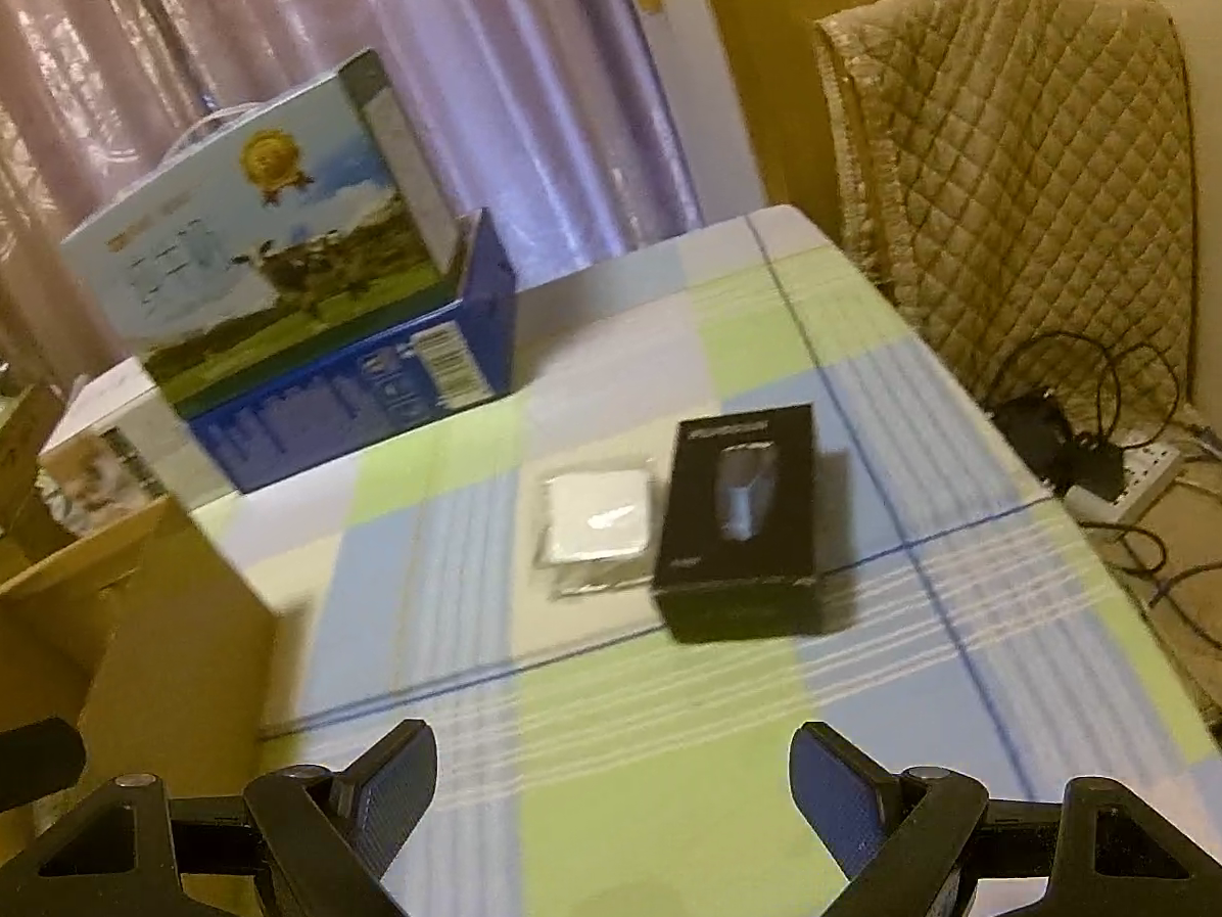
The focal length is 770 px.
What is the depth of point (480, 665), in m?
0.435
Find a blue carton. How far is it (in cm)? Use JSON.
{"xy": [441, 363], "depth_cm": 59.0}
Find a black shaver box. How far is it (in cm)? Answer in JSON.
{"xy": [737, 570], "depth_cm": 36.2}
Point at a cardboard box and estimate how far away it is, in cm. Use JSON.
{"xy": [306, 229], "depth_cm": 50.0}
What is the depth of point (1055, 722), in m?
0.292
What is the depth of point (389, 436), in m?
0.632
